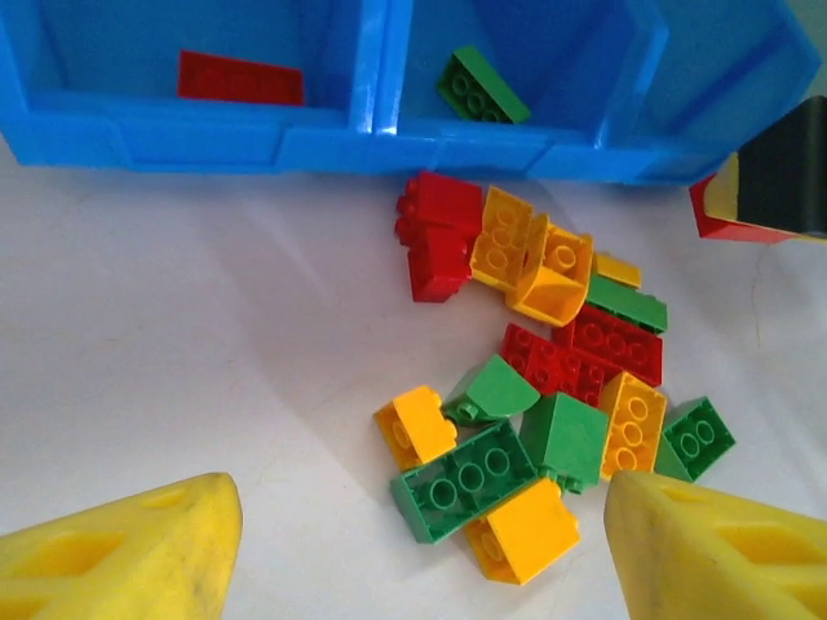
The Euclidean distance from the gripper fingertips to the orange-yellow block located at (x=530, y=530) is 0.156 m.
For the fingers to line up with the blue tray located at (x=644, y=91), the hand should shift 0.130 m right.
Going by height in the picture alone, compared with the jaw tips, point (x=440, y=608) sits lower.
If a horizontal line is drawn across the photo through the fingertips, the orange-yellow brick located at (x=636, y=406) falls above it.
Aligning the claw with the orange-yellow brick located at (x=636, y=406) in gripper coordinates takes 0.123 m right and 0.101 m down.
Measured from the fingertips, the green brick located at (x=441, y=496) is 0.148 m away.
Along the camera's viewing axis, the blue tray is 0.292 m out.
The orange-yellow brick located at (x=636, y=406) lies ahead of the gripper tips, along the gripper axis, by 0.166 m.
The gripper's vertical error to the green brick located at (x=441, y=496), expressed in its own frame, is 0.106 m down.
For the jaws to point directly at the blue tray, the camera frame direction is up.
